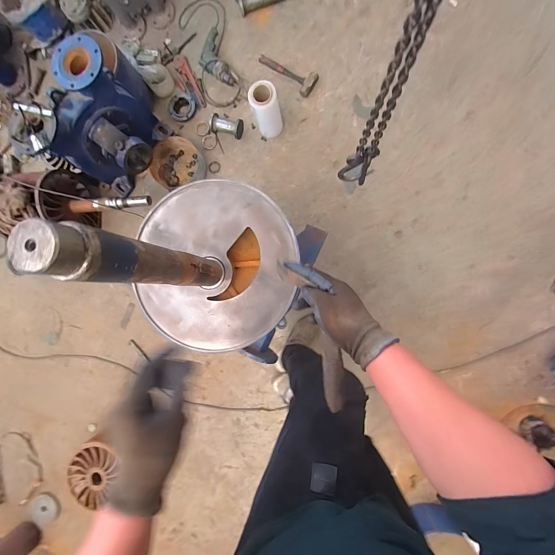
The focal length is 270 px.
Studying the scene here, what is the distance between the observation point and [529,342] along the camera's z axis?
1172 millimetres

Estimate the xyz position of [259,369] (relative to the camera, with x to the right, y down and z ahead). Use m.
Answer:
(-0.088, 0.452, 1.323)

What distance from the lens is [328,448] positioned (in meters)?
0.499

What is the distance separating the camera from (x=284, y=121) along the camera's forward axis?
138.3 centimetres

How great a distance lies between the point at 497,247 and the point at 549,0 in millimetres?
1094

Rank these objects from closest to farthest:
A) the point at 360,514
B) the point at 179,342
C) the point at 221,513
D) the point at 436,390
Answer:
the point at 436,390 → the point at 360,514 → the point at 179,342 → the point at 221,513

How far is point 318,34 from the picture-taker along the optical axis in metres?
1.366

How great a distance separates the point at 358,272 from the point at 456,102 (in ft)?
2.966

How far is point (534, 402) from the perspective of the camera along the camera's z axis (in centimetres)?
116.1

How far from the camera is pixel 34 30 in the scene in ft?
4.886

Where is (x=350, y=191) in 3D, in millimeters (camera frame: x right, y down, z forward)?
(354, -417, 1308)

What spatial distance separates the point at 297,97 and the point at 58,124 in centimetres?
102.8

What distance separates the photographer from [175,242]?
2.158ft

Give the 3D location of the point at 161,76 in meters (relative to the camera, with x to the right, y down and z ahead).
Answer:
(-0.571, -0.992, 1.326)

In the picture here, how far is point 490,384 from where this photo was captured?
3.843 ft

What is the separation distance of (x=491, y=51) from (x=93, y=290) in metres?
2.275

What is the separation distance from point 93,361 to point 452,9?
8.142 ft

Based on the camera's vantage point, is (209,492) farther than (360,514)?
Yes

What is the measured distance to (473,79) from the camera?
1.239m

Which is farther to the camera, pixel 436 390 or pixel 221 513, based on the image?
pixel 221 513

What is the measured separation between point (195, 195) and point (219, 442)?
119.5 centimetres

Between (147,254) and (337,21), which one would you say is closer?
(147,254)

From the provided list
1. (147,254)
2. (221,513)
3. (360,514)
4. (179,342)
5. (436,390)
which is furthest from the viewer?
(221,513)
